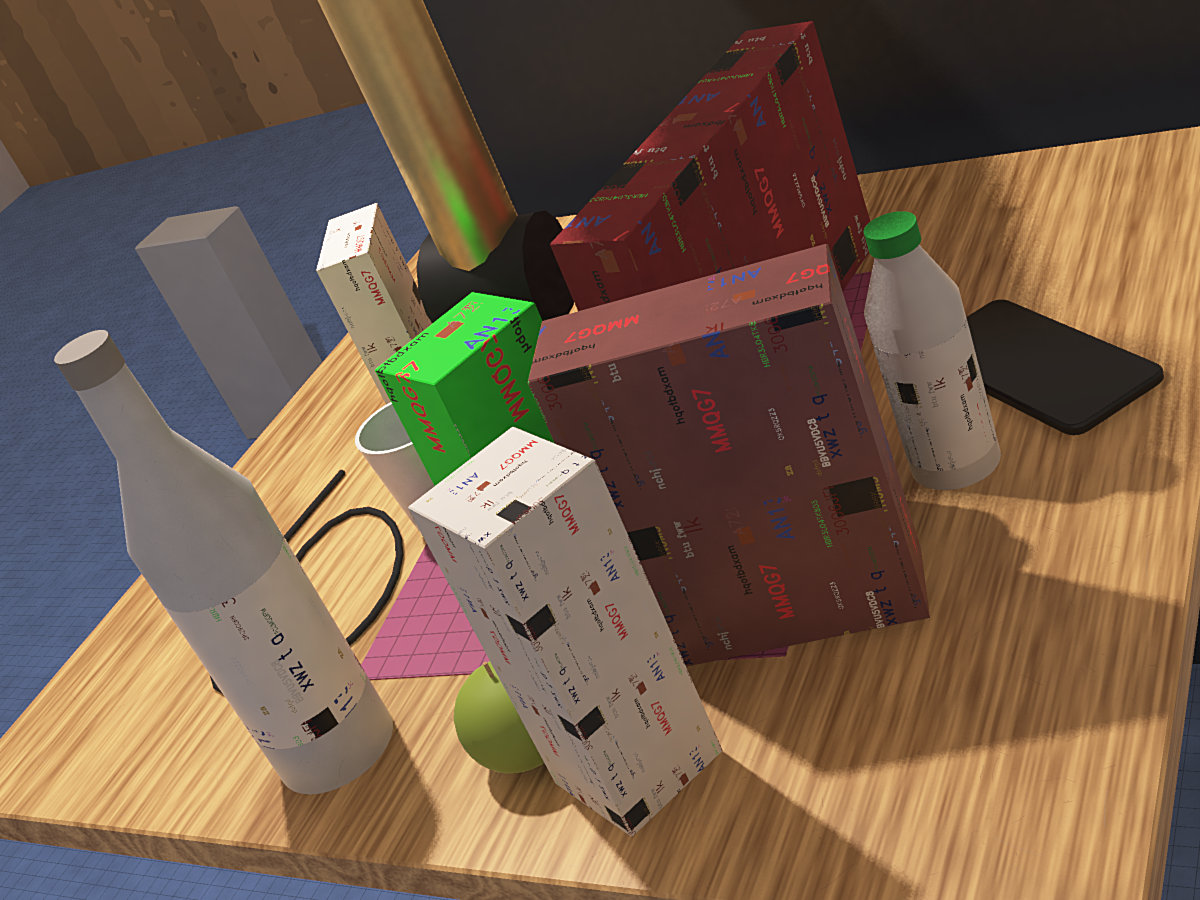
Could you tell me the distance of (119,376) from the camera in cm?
76.6

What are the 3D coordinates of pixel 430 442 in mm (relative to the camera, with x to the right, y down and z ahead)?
(-110, -5, 971)

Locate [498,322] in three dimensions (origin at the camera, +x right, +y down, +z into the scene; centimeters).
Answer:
(-6.5, -8.1, 95.2)

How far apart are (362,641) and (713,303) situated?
1.258ft

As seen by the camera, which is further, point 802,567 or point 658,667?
point 802,567

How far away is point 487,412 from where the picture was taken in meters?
0.948

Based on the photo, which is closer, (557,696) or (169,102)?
(557,696)

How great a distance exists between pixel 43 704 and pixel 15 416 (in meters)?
2.512

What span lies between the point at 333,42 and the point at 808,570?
379.7 centimetres

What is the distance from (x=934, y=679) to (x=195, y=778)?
467 mm

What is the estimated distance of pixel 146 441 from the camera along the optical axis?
780 mm

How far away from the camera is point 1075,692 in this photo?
0.749 meters

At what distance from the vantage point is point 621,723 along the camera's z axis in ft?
2.459

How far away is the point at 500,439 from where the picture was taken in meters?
0.741

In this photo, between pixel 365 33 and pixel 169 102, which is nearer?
pixel 365 33

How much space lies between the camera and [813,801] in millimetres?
752

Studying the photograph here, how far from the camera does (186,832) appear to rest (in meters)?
0.904
